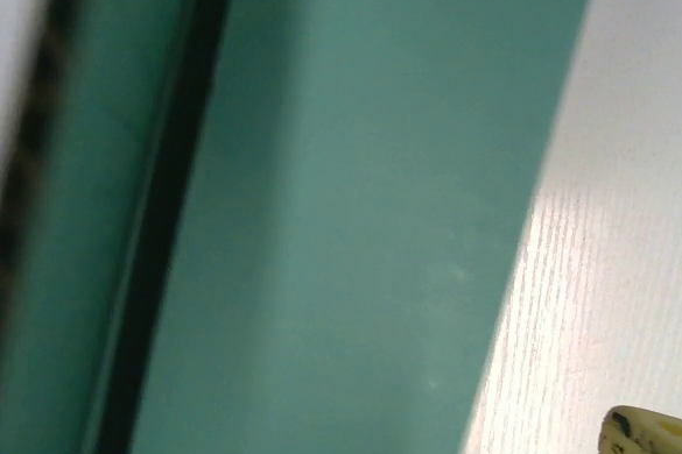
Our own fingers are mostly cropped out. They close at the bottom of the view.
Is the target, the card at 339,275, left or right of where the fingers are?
left
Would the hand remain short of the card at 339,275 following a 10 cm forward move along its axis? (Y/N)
N
